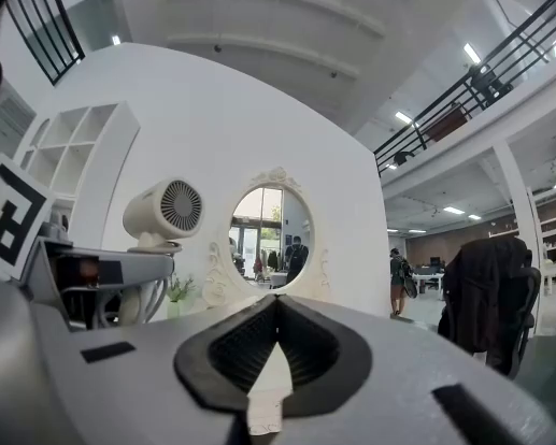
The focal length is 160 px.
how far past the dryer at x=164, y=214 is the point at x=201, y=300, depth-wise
530 millimetres
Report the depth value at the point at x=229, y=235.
798 millimetres
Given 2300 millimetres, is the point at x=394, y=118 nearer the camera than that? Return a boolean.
False
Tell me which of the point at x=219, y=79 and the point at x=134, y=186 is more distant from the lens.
The point at x=219, y=79
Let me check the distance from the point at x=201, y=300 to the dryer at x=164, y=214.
691 millimetres
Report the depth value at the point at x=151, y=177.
763 millimetres
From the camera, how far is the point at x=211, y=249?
736 millimetres
